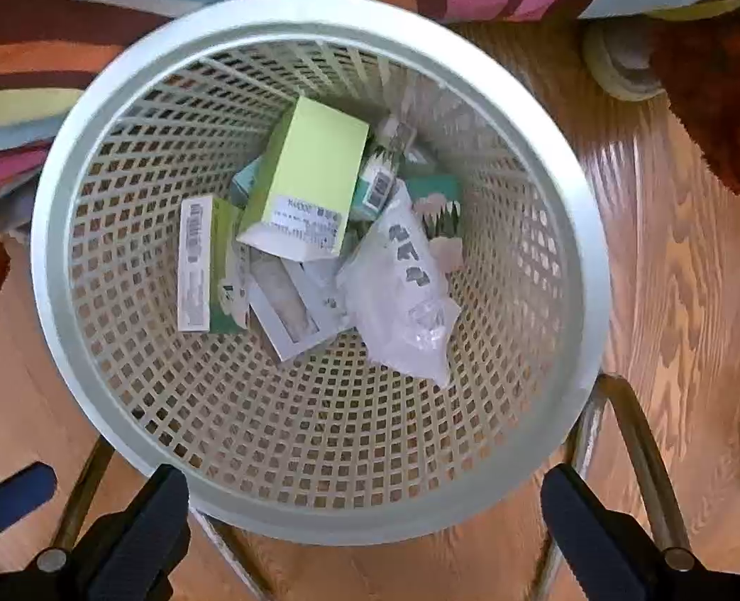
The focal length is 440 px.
Who's farther from the camera here, point [229, 365] or point [482, 472]?
point [229, 365]
how far is point [358, 206] from point [142, 76] in real life
Report lengths in centimeters.
15.7
I'd like to know the distance between point [704, 248] and point [330, 24]. Report lengths in centimeters.
41.3
how far between point [482, 472] and point [316, 538]
Report lengths in centimeters.
9.8
